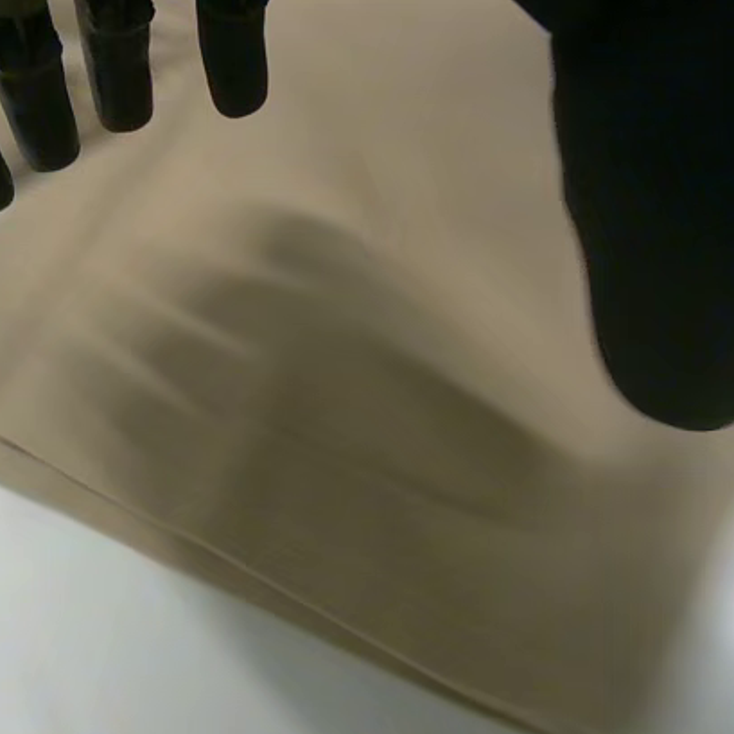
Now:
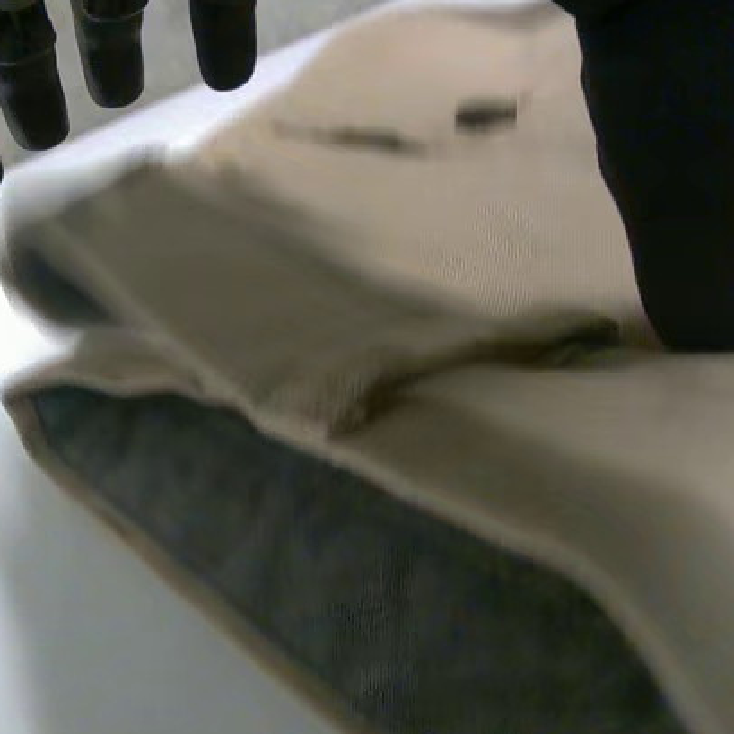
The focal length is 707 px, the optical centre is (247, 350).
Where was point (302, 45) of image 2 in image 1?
out of view
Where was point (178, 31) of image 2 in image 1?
out of view
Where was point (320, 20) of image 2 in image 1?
out of view
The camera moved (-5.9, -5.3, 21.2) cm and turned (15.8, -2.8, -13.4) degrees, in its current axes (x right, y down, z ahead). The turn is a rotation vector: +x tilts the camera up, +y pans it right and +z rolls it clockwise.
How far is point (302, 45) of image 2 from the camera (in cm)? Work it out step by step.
In image 1: out of view, so can't triangulate
Estimated depth ≈ 67.4 cm
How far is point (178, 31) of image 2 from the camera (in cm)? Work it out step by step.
In image 1: out of view, so can't triangulate
Estimated depth ≈ 62.6 cm
